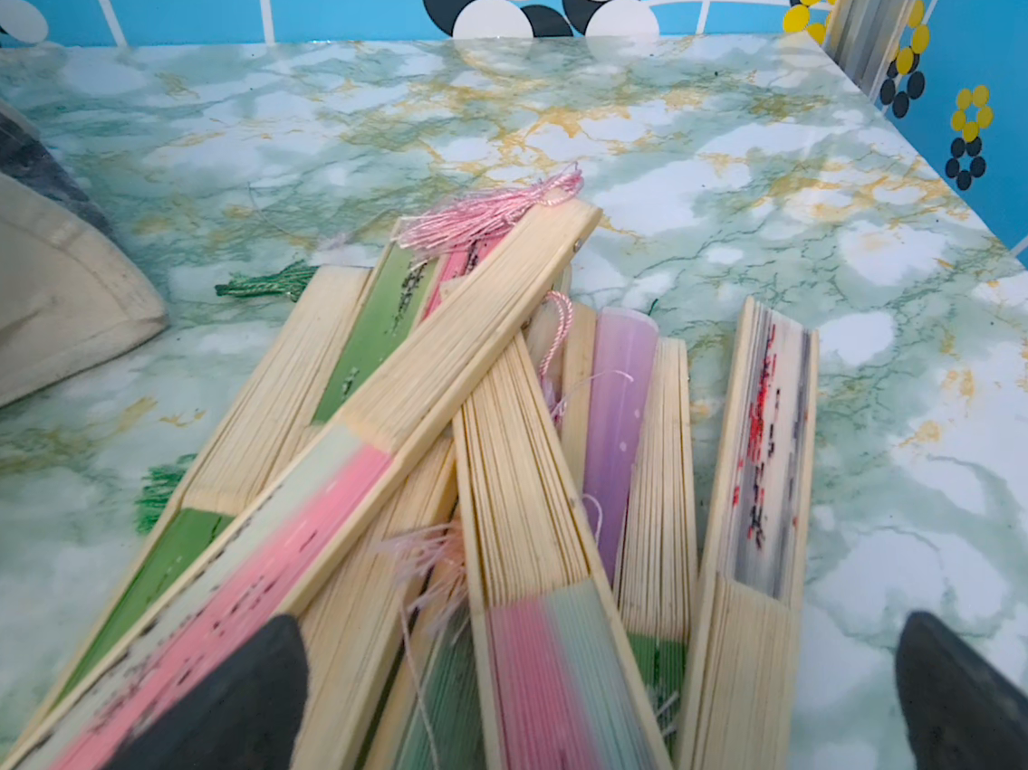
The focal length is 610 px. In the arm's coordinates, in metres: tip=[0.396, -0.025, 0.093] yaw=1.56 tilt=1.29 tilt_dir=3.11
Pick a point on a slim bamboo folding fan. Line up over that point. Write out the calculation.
Slim bamboo folding fan: at (734, 734)
Spot straight below the gripper: (566, 732)
Gap right in the image ≈ 0.043 m
Gap up in the image ≈ 0.007 m
Image right, in the arm's axes = (cos(yaw), sin(yaw)) = (cos(1.56), sin(1.56)) = (0.011, 1.000)
Image up, in the arm's axes = (-sin(yaw), cos(yaw)) = (-1.000, 0.011)
Move = gap right × image right + gap up × image up = 0.043 × (0.011, 1.000) + 0.007 × (-1.000, 0.011) = (-0.007, 0.043) m
Goal = tip + move = (0.396, -0.025) + (-0.007, 0.043) = (0.389, 0.018) m
Length of the move = √((-0.007)² + 0.043²) = 0.044 m
Already lined up (within 0.02 m)? 0.044 ≥ 0.02, so no
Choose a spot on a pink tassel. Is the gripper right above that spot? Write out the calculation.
Pink tassel: at (475, 217)
Spot straight below the gripper: (566, 732)
Gap right in the image ≈ -0.042 m
Gap up in the image ≈ 0.176 m
Image right, in the arm's axes = (cos(yaw), sin(yaw)) = (cos(1.56), sin(1.56)) = (0.011, 1.000)
Image up, in the arm's axes = (-sin(yaw), cos(yaw)) = (-1.000, 0.011)
Move = gap right × image right + gap up × image up = -0.042 × (0.011, 1.000) + 0.176 × (-1.000, 0.011) = (-0.176, -0.040) m
Goal = tip + move = (0.396, -0.025) + (-0.176, -0.040) = (0.220, -0.065) m
Length of the move = √((-0.176)² + (-0.040)²) = 0.180 m
Lined up (within 0.02 m)? 0.180 ≥ 0.02, so no
